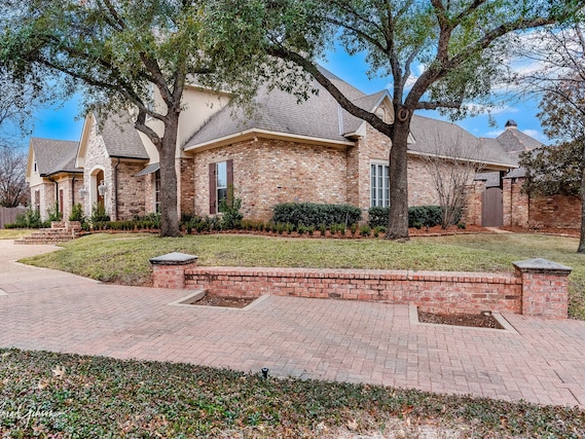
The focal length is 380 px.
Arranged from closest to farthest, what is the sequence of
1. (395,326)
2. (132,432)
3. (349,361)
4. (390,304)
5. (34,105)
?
(132,432)
(349,361)
(395,326)
(390,304)
(34,105)

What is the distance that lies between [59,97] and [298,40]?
322 inches

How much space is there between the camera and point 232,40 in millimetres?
7795

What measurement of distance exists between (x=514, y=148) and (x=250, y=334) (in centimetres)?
3089

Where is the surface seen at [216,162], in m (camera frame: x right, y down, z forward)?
(-3.05, -2.27, 15.32)

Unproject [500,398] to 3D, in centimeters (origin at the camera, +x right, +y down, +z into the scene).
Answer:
(170, 146, 313)

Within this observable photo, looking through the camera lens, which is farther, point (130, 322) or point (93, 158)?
point (93, 158)

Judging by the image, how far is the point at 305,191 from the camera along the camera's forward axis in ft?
47.9

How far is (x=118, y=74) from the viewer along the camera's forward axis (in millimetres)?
11648

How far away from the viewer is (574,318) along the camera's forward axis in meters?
5.53

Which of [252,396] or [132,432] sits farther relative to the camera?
[252,396]

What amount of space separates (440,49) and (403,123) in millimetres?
1928

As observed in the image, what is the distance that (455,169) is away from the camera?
53.1 ft

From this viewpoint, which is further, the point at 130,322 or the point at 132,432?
the point at 130,322

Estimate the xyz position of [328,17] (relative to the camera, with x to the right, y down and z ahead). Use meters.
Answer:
(0.90, -5.04, 9.56)

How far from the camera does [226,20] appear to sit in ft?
24.2

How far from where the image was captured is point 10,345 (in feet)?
14.0

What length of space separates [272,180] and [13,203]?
1445 inches

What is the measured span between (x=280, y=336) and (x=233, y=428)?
2.15 meters

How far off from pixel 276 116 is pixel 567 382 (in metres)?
12.5

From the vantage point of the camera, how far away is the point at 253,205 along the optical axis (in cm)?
1376

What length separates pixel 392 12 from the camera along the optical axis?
9.52 m

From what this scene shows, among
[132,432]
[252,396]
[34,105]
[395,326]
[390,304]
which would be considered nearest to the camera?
[132,432]
